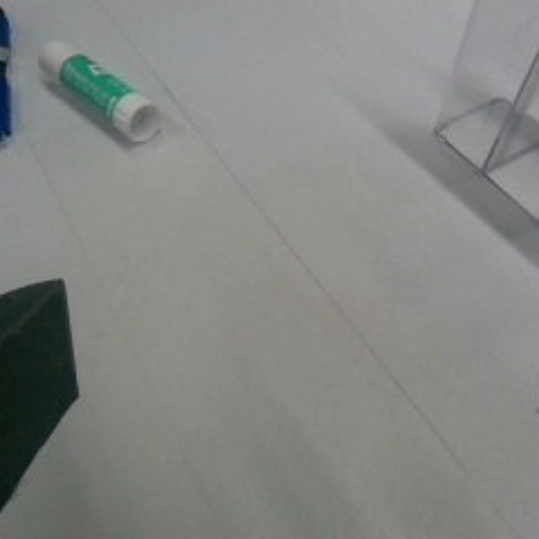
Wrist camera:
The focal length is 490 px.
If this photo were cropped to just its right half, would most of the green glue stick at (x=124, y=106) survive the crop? no
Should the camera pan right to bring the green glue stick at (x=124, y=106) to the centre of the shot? no
